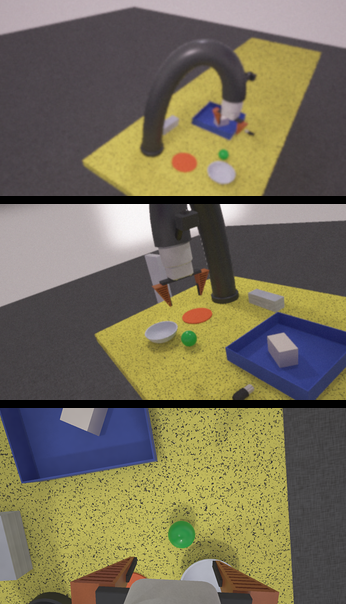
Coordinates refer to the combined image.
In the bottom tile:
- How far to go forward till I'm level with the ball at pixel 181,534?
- Estimated 87 millimeters.
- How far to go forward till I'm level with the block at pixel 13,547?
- Estimated 96 millimeters.
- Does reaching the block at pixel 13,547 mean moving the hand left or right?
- Should be left.
